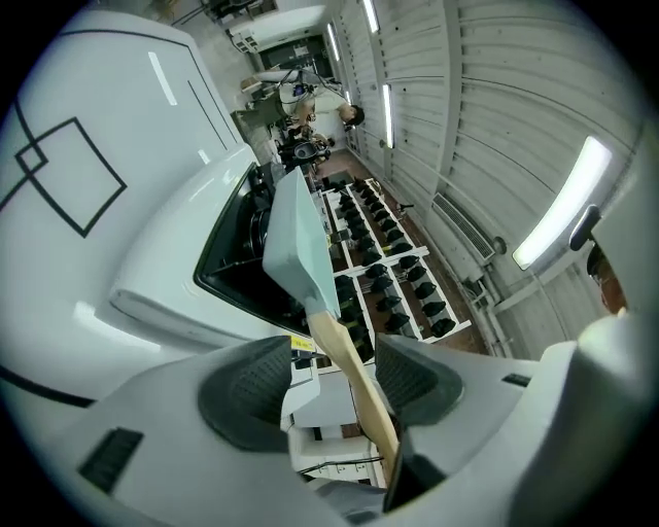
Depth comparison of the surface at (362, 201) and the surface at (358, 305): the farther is the surface at (362, 201).
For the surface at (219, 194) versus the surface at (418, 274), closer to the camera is the surface at (219, 194).
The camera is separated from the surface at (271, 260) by 12 centimetres.
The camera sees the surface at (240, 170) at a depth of 16 centimetres.
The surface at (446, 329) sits 122 centimetres from the camera.
